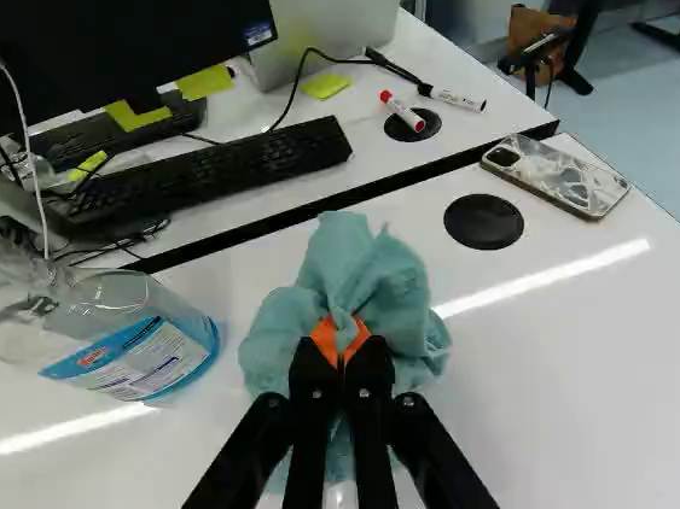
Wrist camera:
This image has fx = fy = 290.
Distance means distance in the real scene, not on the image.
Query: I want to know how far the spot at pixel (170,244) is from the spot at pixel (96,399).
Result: 8.2in.
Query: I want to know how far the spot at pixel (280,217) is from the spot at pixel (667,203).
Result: 65.7in.
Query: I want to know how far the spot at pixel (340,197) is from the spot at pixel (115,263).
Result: 13.0in.
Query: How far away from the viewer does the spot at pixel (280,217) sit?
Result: 16.4in.
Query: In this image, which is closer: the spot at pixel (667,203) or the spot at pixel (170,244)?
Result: The spot at pixel (170,244).
